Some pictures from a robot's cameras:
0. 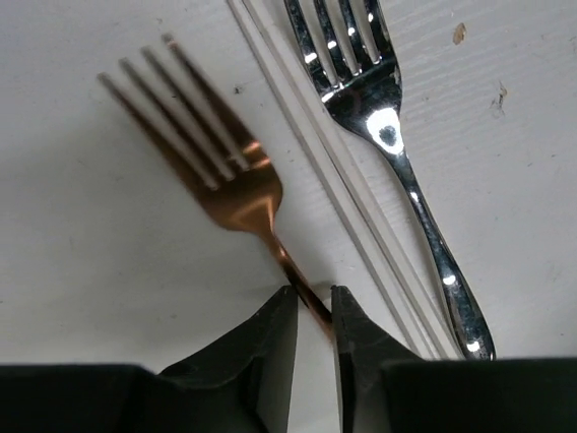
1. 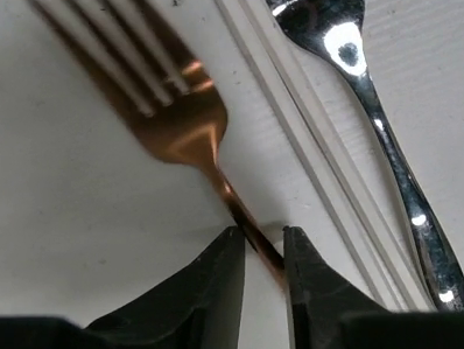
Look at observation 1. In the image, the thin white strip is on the right.
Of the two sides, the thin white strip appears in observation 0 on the right.
